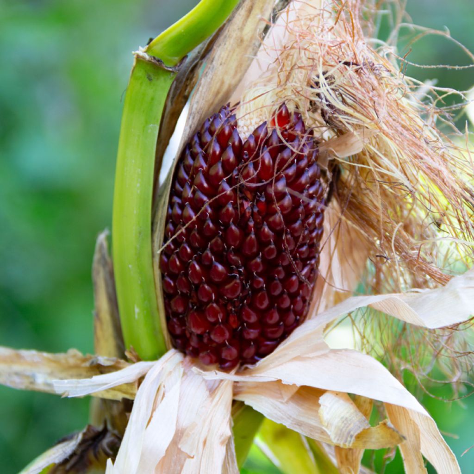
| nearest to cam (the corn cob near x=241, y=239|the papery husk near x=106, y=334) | corn cob |
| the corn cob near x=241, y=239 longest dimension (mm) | 61 |
